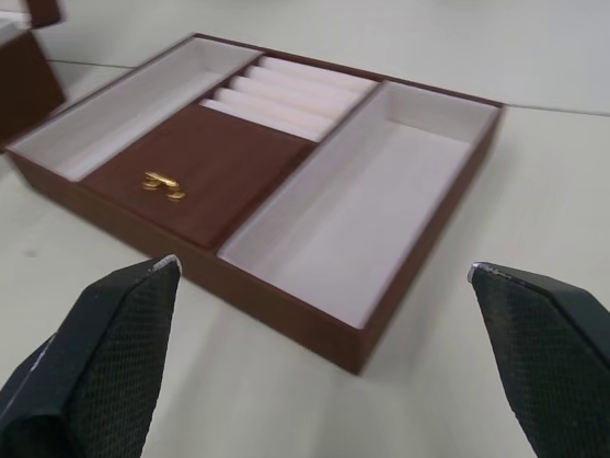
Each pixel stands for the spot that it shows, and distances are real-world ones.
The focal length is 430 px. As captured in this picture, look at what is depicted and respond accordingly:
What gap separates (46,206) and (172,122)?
0.269 ft

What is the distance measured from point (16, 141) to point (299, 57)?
0.168 meters

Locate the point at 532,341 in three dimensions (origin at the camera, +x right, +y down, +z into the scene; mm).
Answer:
(42, 21, 79)

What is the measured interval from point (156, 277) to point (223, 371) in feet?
0.280

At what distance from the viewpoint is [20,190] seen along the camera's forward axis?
9.33 inches

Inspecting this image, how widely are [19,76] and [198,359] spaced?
218 millimetres

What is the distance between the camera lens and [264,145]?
215 millimetres

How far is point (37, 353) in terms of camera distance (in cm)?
6.0

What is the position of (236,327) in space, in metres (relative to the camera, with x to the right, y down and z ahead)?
(-0.028, 0.039, 0.169)

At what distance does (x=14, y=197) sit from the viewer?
0.233 m

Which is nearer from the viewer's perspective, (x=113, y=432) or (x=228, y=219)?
(x=113, y=432)

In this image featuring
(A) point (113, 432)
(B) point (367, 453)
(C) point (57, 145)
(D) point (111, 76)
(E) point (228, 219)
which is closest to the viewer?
(A) point (113, 432)

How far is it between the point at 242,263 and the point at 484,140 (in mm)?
131

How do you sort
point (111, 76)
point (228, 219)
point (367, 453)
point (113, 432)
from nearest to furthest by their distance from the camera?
point (113, 432) < point (367, 453) < point (228, 219) < point (111, 76)

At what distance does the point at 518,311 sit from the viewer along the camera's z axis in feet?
0.275

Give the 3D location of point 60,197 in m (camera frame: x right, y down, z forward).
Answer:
(-0.126, -0.016, 0.216)

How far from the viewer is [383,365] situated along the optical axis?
0.505ft

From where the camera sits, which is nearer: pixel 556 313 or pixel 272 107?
pixel 556 313

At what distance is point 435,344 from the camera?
0.157 m

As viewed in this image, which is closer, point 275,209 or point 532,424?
point 532,424

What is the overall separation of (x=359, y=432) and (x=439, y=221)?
0.309ft

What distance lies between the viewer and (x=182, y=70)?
0.295 m

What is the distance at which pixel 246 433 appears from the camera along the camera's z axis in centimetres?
14.1
